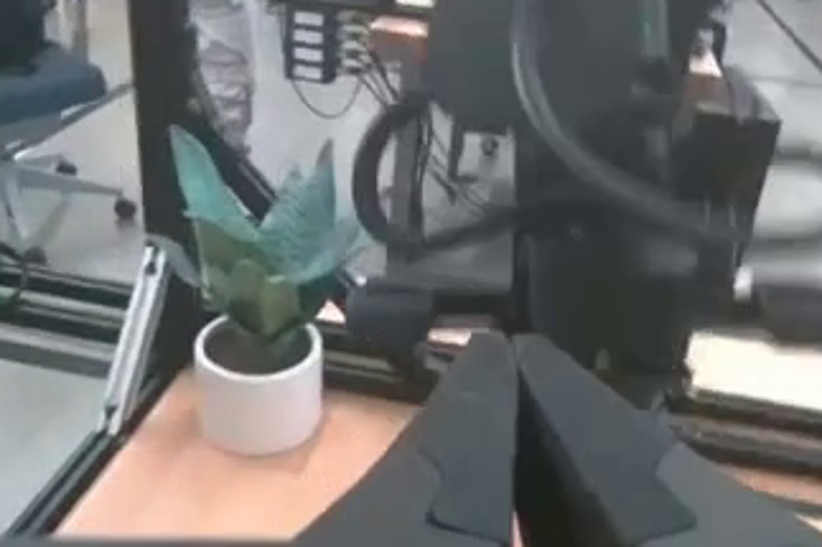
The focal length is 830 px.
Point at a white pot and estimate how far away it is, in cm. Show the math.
Pixel: (260, 410)
Opposite edges: (199, 386), (321, 386)
Span in the image = 321 - 199 = 122 px
Actual span ≈ 9.3 cm
Distance from the camera = focal length * actual span / span in the image = 830 * 9.3 / 122 = 63.3 cm
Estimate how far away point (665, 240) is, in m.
0.261
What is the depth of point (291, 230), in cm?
59.2
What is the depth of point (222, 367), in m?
0.637
